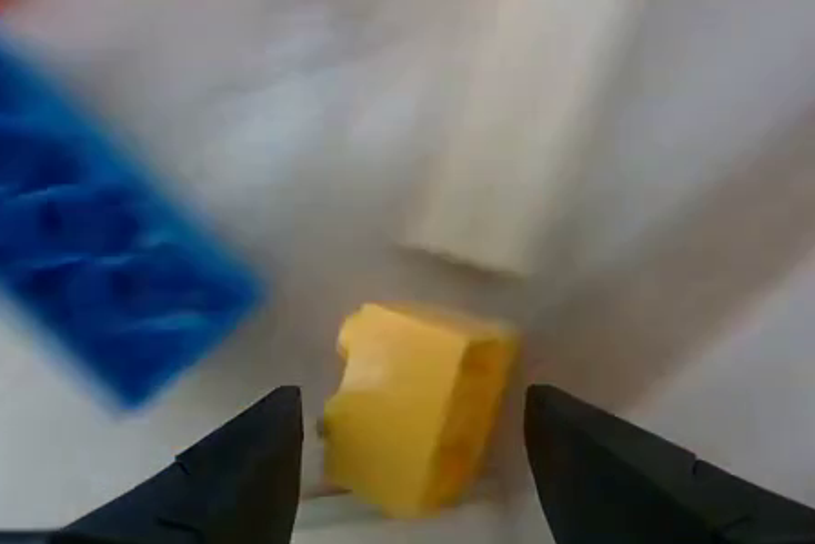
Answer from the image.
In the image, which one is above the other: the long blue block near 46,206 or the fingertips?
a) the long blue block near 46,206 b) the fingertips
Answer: a
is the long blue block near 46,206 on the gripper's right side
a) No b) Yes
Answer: a
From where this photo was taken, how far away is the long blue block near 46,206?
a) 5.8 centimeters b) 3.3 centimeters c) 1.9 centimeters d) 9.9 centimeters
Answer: d
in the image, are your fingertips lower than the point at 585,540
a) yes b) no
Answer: b
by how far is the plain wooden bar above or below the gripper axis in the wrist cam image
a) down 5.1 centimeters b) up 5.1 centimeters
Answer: b
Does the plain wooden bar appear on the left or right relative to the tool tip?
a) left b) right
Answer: b
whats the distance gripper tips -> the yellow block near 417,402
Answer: 1.4 centimeters
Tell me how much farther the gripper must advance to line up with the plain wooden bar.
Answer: 1.7 centimeters
